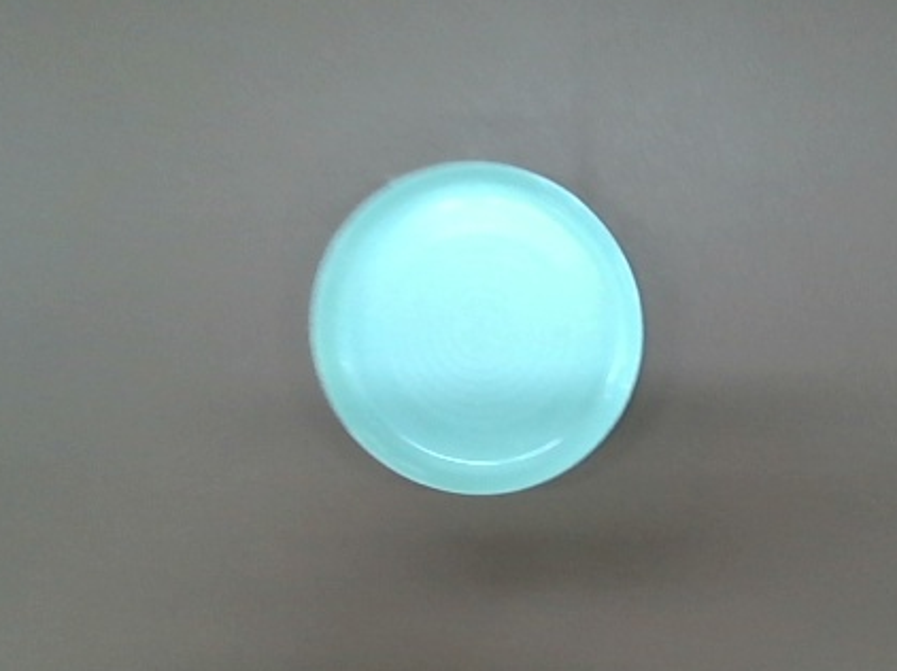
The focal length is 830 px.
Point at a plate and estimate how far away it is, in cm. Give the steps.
Location: (479, 308)
Endpoints: (311, 328), (642, 328)
Apparent size = 642 - 311 = 331 px
Physical size: about 18.6 cm
Depth = focal length * physical size / apparent size = 830 * 18.6 / 331 = 46.6 cm
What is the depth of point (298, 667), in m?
0.52
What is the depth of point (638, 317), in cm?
45.4
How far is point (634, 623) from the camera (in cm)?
50.8
